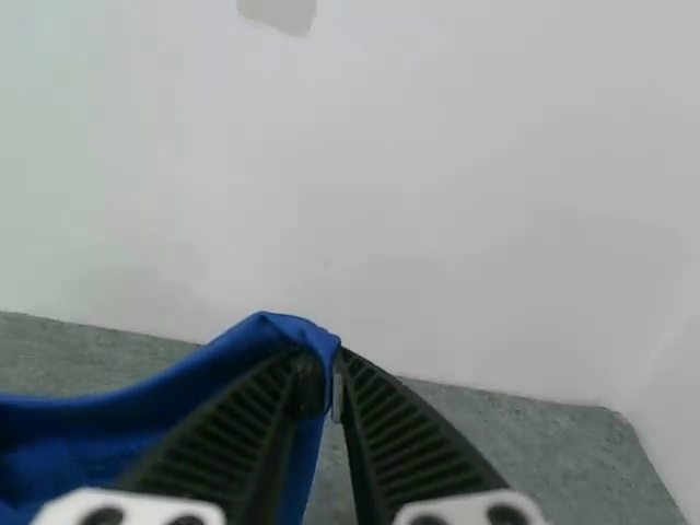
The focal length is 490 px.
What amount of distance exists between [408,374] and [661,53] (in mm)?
411

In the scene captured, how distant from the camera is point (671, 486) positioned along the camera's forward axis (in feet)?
1.783

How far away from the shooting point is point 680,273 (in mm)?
542

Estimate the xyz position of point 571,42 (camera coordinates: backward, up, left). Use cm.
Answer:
(-40.7, 18.2, -17.3)

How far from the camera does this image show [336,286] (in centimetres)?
52.1

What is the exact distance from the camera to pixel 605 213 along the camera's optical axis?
494 mm

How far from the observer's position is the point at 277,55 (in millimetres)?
400

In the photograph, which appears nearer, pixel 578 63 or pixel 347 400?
pixel 347 400

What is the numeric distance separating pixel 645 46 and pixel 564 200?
145 mm

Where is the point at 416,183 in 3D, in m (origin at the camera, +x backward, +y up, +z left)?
(-0.464, 0.075, -0.052)

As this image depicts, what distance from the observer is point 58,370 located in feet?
1.508

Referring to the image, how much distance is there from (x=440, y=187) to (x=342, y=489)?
288 millimetres

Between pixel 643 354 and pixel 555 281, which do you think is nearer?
pixel 555 281

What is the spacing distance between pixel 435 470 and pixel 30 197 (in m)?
0.483

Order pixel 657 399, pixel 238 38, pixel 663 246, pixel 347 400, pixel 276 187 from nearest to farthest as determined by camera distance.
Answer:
1. pixel 347 400
2. pixel 238 38
3. pixel 276 187
4. pixel 663 246
5. pixel 657 399

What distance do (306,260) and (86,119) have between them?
0.747ft

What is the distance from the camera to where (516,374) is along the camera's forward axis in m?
0.612

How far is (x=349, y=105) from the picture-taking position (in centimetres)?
42.3

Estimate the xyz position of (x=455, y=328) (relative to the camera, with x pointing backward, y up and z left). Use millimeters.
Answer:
(-564, -75, -109)

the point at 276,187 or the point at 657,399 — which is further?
the point at 657,399

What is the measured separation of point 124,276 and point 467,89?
37.3cm

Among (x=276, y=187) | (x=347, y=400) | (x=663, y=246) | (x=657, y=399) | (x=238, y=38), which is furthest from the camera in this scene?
(x=657, y=399)

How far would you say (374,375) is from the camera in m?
0.115
